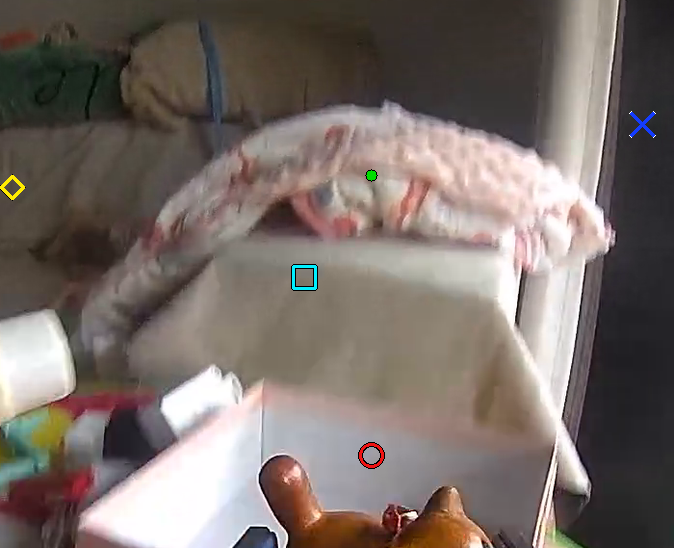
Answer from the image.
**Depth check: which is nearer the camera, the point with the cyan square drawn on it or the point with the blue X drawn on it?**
point with the cyan square drawn on it

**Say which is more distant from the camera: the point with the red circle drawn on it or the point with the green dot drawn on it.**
point with the green dot drawn on it

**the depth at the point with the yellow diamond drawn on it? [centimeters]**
134.9

